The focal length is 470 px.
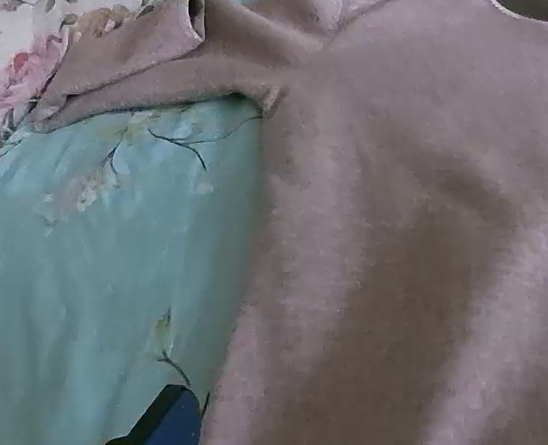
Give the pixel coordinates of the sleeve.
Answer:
[142,54]

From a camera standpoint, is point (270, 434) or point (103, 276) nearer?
point (270, 434)

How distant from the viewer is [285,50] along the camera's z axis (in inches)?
14.84

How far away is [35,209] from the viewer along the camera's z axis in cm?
34.7

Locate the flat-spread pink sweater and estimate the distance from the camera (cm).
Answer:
(504, 242), 20.6 cm

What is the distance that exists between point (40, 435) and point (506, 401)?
233mm

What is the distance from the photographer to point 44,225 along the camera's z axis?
1.083 feet

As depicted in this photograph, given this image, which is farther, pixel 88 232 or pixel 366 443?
pixel 88 232

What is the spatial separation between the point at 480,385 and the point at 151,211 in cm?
22.7

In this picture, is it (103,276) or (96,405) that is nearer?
(96,405)

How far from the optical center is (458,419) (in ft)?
0.516

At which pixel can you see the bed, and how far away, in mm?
[37,280], 294 mm

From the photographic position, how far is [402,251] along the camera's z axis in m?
0.222

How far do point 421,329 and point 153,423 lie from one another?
0.133 m

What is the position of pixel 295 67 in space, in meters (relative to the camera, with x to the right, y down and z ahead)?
(0.014, -0.125, 0.363)

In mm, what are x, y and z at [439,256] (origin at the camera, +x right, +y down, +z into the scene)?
(79, 16, 213)

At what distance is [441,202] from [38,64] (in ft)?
1.536

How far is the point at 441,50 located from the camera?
13.08 inches

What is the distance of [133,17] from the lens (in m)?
0.532

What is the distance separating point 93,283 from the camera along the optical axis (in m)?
0.277
